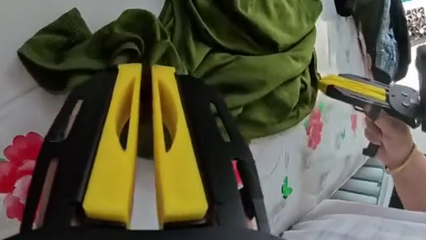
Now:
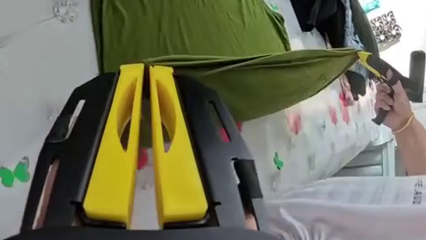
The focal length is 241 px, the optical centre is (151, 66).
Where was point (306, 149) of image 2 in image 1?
[320, 169]
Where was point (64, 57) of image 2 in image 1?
out of view
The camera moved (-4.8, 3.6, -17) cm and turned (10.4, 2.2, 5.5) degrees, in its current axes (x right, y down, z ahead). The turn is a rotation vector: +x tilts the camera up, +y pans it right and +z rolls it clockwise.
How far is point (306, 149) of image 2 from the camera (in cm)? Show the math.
Same point in image 1: (320, 169)
Lens distortion: too large to triangulate
Depth ~ 58.7 cm
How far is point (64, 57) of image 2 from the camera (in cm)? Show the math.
Same point in image 1: out of view, so can't triangulate
Depth ~ 32.8 cm
